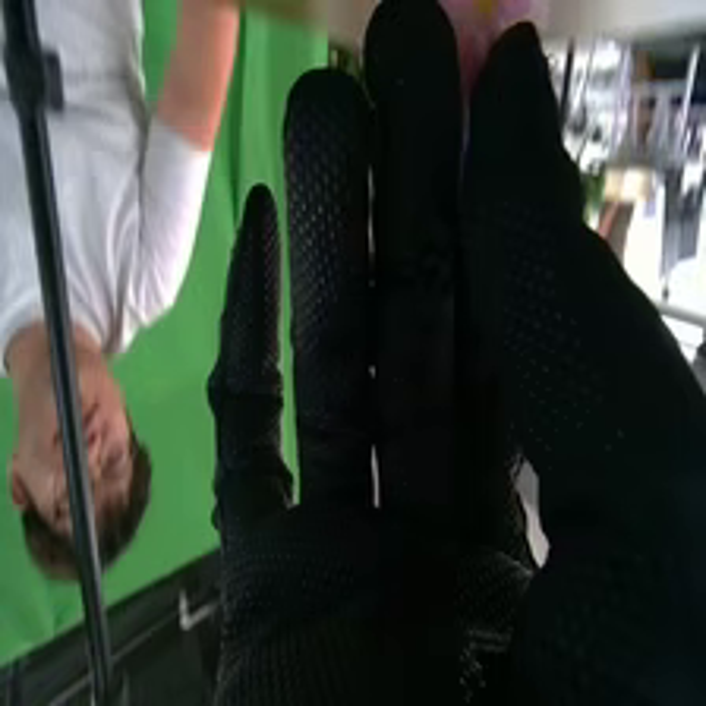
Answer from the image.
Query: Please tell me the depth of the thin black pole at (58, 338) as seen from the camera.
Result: Estimated at 13.2in.
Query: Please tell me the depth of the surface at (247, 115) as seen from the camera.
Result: Estimated at 44.3in.
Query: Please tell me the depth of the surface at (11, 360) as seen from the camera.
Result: Estimated at 23.8in.
